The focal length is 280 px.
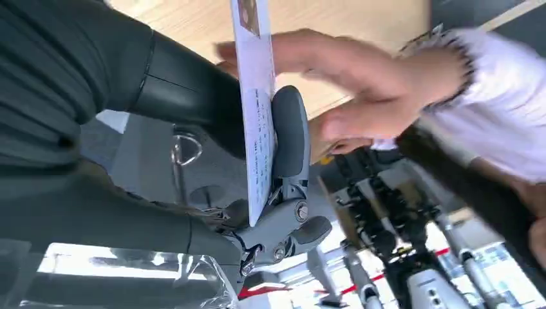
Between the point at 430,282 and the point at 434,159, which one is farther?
the point at 430,282

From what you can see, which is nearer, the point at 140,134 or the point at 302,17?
the point at 302,17

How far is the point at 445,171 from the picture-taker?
75.7cm

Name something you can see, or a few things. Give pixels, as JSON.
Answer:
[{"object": "card", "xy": [257, 129]}, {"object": "white sleeve", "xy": [489, 109]}]

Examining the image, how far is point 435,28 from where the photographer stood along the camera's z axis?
19.51 inches

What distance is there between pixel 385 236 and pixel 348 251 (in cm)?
25.2

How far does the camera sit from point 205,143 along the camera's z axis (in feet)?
5.76

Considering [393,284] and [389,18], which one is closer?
[389,18]

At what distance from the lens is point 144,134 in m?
1.18

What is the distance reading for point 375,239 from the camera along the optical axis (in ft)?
5.36

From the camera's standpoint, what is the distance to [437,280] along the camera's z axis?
142.1 centimetres

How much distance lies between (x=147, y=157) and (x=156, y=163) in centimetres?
5.4

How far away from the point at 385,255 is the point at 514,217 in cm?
102.1

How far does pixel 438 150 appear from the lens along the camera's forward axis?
0.76 metres

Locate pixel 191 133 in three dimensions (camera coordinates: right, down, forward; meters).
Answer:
(-0.483, -0.135, 1.643)

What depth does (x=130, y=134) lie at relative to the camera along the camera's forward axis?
1179mm

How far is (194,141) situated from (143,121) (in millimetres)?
482

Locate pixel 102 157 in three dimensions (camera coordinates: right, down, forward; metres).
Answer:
(-0.965, 0.005, 1.563)
